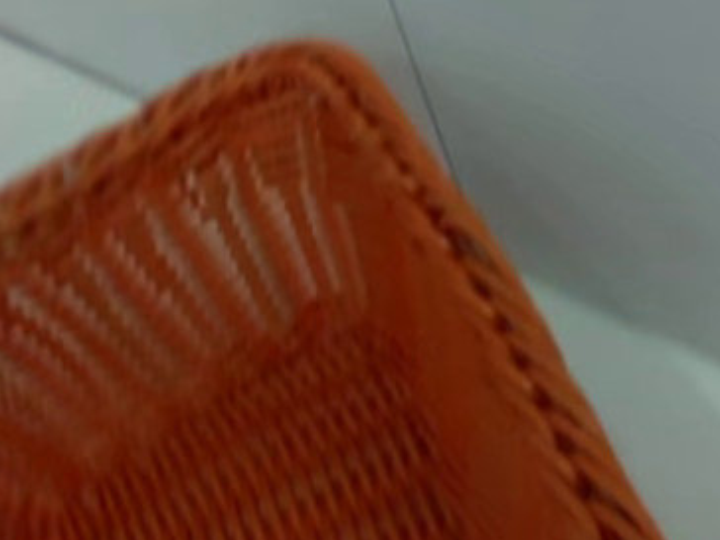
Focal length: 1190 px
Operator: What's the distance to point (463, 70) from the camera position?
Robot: Roughly 13.4 inches
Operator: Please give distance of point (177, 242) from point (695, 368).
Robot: Roughly 6.3 inches
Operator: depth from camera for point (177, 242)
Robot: Roughly 14.6 inches
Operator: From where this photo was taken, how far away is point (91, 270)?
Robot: Roughly 14.4 inches
